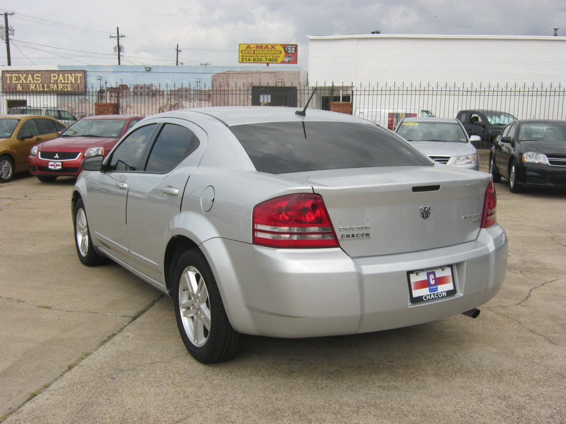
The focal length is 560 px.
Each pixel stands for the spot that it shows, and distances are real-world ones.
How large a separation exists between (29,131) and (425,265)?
12.8 meters

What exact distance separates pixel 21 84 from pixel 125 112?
10222mm

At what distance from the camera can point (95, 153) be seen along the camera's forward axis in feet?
38.4

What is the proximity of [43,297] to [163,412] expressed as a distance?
2.33 meters

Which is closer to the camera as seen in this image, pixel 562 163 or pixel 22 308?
pixel 22 308

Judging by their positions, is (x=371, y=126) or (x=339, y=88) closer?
(x=371, y=126)

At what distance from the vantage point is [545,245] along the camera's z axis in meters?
6.90

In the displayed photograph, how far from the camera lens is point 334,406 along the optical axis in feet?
9.64

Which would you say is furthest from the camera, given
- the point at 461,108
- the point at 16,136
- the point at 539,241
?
the point at 461,108

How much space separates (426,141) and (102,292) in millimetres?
8504

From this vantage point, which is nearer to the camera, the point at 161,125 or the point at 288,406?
the point at 288,406

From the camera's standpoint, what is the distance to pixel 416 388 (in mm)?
3135

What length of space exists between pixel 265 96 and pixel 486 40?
44.9 feet

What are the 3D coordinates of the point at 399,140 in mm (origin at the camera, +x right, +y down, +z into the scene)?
(882, -542, 4266)

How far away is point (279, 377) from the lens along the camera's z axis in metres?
3.29

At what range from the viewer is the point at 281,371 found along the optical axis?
3.36 m

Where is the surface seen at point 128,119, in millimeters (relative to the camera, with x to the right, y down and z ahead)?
(-3588, -2161, 13109)

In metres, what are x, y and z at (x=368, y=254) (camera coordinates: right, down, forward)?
(0.45, 0.23, 3.00)

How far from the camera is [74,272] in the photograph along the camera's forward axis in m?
5.53

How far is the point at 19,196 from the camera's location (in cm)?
1087

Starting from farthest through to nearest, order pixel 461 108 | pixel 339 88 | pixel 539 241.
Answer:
pixel 339 88
pixel 461 108
pixel 539 241

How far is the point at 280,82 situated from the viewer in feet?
120

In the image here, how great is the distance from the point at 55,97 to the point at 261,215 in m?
39.9
